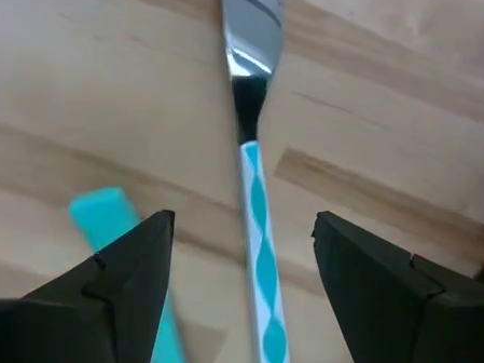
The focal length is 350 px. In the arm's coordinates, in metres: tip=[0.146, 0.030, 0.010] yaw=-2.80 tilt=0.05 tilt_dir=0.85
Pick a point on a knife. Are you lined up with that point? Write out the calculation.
Knife: pixel (254, 183)
Spot straight below the gripper: (250, 203)
Offset right in the image ≈ 0.002 m
Offset up in the image ≈ 0.008 m
Image right, in the arm's axes = (cos(yaw), sin(yaw)) = (cos(-2.80), sin(-2.80)) = (-0.942, -0.335)
Image up, in the arm's axes = (-sin(yaw), cos(yaw)) = (0.335, -0.942)
Move = offset right × image right + offset up × image up = 0.002 × (-0.942, -0.335) + 0.008 × (0.335, -0.942) = (0.001, -0.008) m
Goal = tip + move = (0.146, 0.030) + (0.001, -0.008) = (0.147, 0.022) m
Distance to move = √(0.001² + (-0.008)²) = 0.008 m
Lined up (within 0.02 m)? 0.008 < 0.02, so yes
